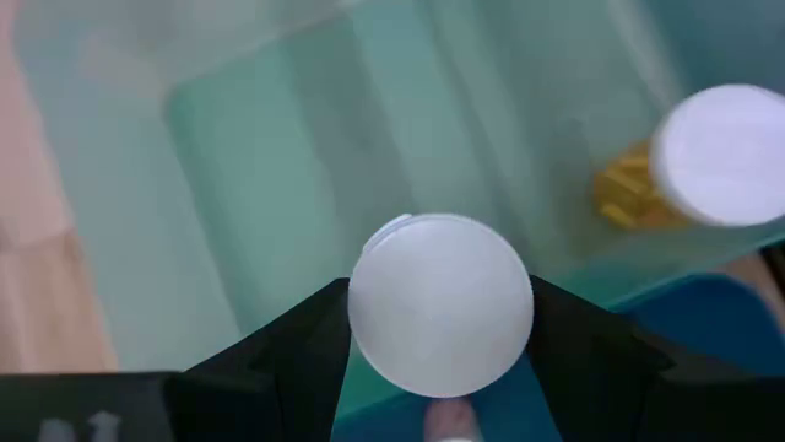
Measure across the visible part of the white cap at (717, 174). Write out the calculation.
True span ≈ 4.3 cm
Edges: (717, 87), (717, 225)
Apparent span = 225 - 87 = 138 px
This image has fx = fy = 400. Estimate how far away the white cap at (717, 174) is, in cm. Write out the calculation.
Distance = focal length × true span / apparent span = 400 × 4.3 / 138 = 12.5 cm
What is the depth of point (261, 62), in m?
0.212
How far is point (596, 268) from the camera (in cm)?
18.7
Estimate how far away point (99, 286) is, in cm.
20.9
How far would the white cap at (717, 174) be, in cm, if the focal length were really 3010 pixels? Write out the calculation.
Distance = focal length × true span / apparent span = 3010 × 4.3 / 138 = 93.8 cm
